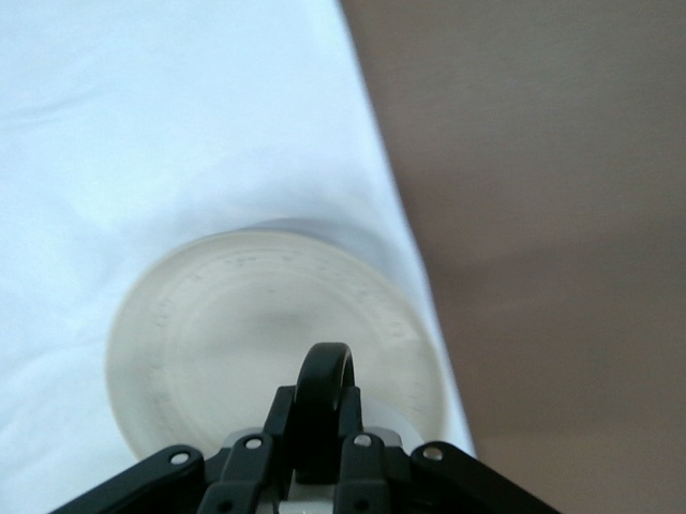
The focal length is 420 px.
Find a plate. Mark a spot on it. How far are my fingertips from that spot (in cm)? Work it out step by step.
Where the fingertips would meet: pixel (318, 409), depth: about 16.4 cm
Plate: pixel (215, 329), depth: about 27.6 cm
Forward = object depth - fingertip depth = 27.6 - 16.4 = 11.2 cm
Right of the fingertips: about -7.6 cm
Down from the fingertips: about -1.3 cm
Total distance = sqrt(forward^2 + right^2 + down^2) = sqrt(11.2^2 + (-7.6)^2 + (-1.3)^2) = 13.6 cm
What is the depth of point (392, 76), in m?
0.23
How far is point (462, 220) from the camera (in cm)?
24.7
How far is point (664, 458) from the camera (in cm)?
26.7
